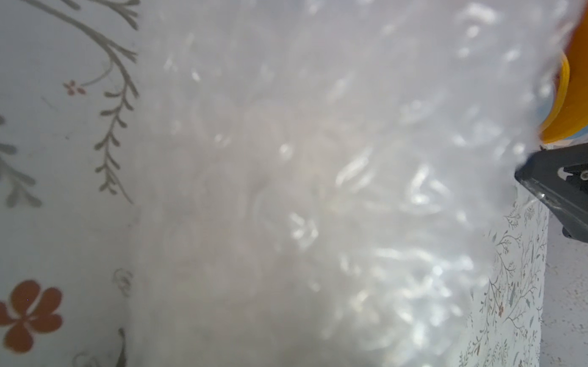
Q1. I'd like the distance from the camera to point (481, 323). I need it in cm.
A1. Approximately 33.0 centimeters.

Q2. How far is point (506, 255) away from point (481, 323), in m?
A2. Looks like 0.099 meters.

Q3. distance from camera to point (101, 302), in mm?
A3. It's about 78 millimeters away.

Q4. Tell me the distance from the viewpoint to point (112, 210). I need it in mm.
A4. Depth: 81 millimeters.

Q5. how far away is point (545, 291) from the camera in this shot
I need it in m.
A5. Maybe 0.602 meters.

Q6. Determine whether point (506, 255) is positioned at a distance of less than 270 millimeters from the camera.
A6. No.

